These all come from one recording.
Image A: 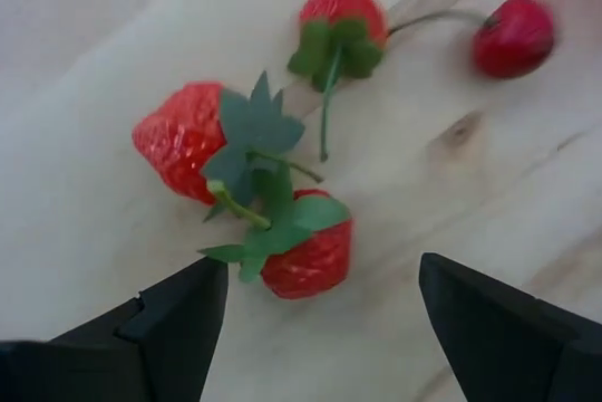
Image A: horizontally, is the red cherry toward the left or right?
right
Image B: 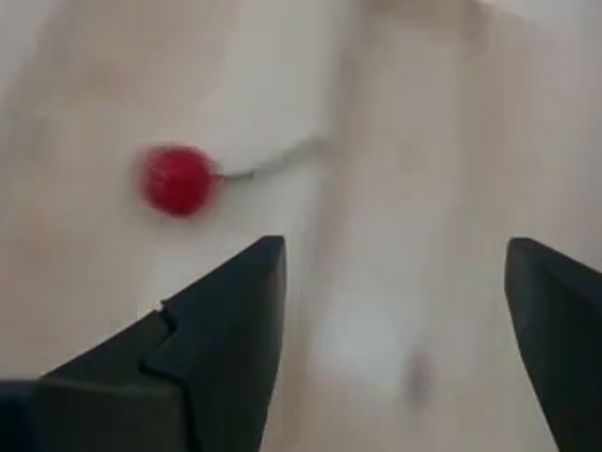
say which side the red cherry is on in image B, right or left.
left
